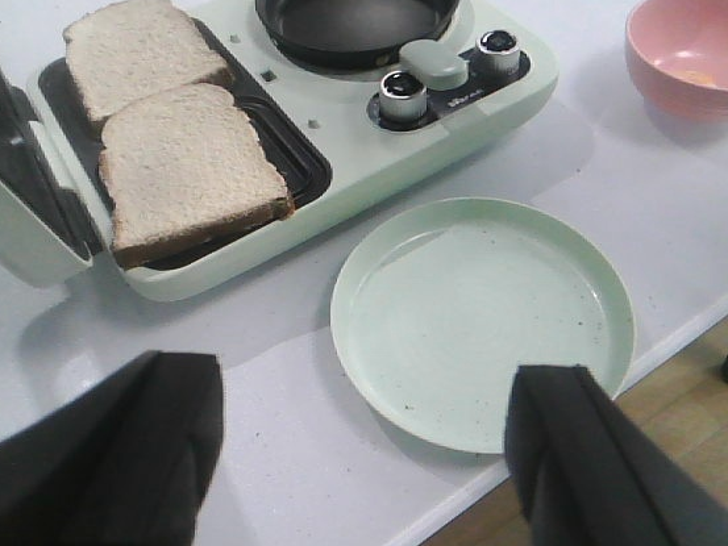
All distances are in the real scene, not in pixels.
Can you measure the point at x=54, y=267 to the point at x=340, y=73?
Answer:
Approximately 256 mm
Can you measure the point at x=587, y=533 to the point at x=313, y=84?
Answer:
Approximately 445 mm
Can you measure the point at x=353, y=54 to the point at x=562, y=404?
Answer:
Approximately 419 mm
Which is the far one, the point at x=562, y=404 or the point at x=690, y=203?
Answer:
The point at x=690, y=203
what is distance of the point at x=340, y=73 to the camera
Answer:
Approximately 487 mm
What's nearer the camera in this picture, the point at x=587, y=533 or the point at x=313, y=84?
Answer:
The point at x=587, y=533
